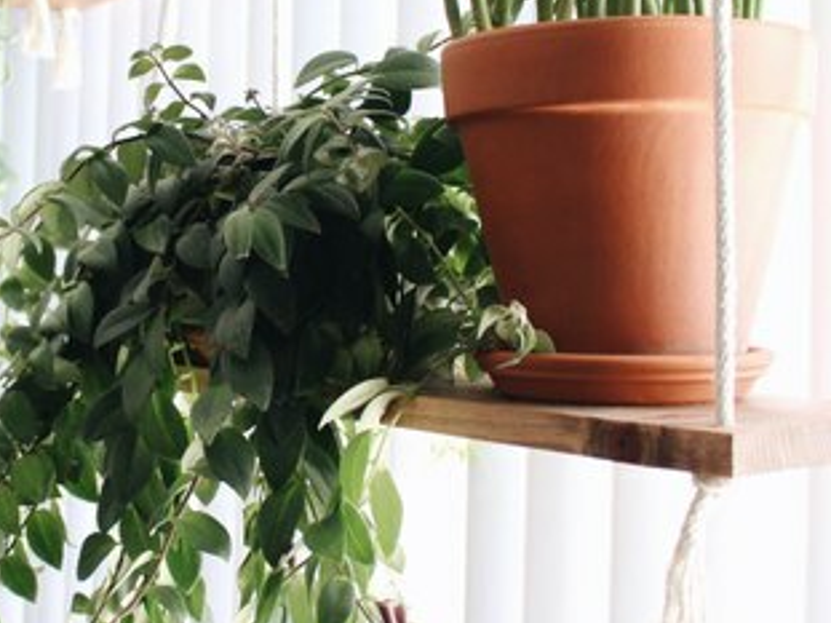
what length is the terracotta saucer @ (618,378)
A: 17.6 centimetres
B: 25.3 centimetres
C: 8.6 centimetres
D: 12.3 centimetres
D
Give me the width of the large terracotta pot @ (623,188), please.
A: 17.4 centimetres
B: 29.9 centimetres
A
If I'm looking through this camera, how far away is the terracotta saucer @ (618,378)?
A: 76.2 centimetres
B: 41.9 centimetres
A
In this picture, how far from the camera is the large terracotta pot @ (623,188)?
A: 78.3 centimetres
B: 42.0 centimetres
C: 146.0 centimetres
A
